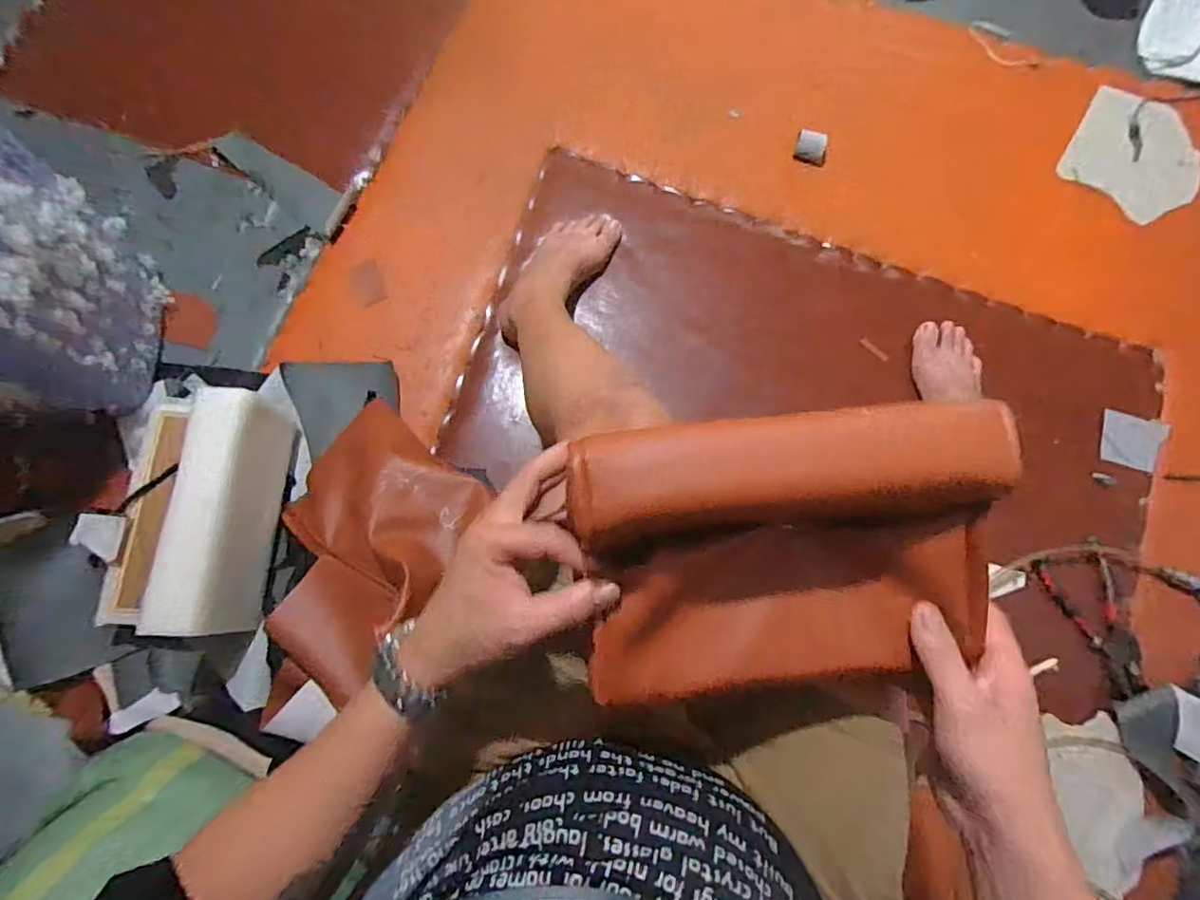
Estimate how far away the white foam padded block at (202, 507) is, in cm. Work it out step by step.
Opposite edges: (227, 388), (177, 638)
Physical span ≈ 31.5 cm
Span in the image = √((227 − 177)² + (638 − 388)²) = 255 px
Focal length ≈ 570 px
Depth = focal length × physical span ÷ span in the image = 570 × 31.5 ÷ 255 = 70.4 cm
